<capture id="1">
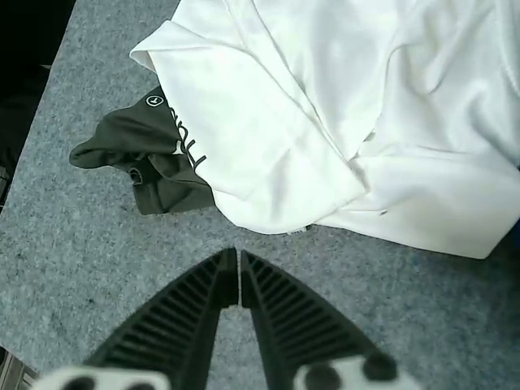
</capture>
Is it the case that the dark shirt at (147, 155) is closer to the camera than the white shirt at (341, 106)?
No.
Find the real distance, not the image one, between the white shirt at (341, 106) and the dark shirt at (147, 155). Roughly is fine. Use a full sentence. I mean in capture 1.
The Euclidean distance from the white shirt at (341, 106) to the dark shirt at (147, 155) measures 139 millimeters.
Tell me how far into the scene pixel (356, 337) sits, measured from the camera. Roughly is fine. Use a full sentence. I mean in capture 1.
From where the picture was taken, pixel (356, 337) is about 88 millimeters away.
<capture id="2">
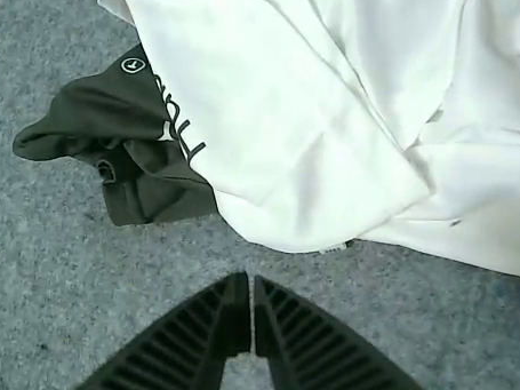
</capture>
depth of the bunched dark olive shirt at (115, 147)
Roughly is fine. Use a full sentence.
The camera sees the bunched dark olive shirt at (115, 147) at a depth of 265 millimeters.
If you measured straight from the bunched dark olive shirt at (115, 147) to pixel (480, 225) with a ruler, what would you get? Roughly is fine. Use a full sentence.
Measured in 3D, the distance from the bunched dark olive shirt at (115, 147) to pixel (480, 225) is 176 millimeters.
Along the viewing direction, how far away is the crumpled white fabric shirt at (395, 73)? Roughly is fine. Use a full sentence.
The camera sees the crumpled white fabric shirt at (395, 73) at a depth of 212 millimeters.
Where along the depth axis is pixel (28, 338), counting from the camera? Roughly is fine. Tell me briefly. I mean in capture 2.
The distance from the camera to pixel (28, 338) is 315 millimeters.
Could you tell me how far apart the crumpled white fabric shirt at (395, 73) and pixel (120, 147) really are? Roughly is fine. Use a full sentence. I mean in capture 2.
Pixel (120, 147) lies at a distance from the crumpled white fabric shirt at (395, 73) of about 141 millimeters.
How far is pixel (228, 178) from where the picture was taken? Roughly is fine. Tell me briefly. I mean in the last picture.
The range from the camera to pixel (228, 178) is 225 millimeters.
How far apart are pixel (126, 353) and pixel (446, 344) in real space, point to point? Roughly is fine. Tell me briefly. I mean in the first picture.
The distance separating pixel (126, 353) and pixel (446, 344) is roughly 174 millimeters.
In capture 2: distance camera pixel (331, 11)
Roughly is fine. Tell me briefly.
The image puts pixel (331, 11) at a depth of 222 millimeters.
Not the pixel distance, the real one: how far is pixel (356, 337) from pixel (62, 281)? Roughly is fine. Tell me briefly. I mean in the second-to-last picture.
Straight-line distance, pixel (356, 337) to pixel (62, 281): 309 millimeters.
